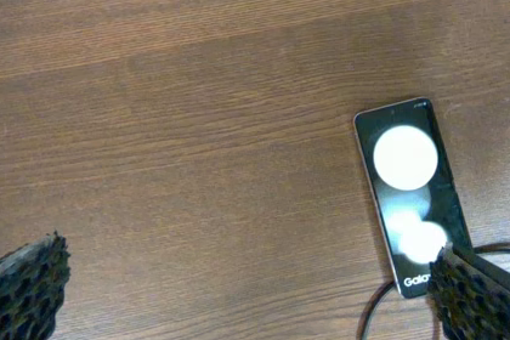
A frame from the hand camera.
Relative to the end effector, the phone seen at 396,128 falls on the right.
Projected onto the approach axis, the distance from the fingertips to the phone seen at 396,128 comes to 23.9 cm.
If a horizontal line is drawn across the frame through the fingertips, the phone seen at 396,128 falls above it.
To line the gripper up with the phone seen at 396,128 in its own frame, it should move 12.2 cm to the right and 8.3 cm down.
